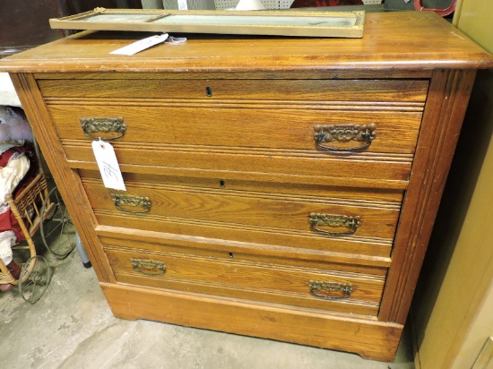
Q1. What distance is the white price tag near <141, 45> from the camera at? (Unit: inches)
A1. Roughly 43.2 in.

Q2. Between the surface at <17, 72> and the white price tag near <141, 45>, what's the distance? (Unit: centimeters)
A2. It's about 27.5 cm.

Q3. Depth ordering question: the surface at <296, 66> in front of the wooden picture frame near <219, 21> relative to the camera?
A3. yes

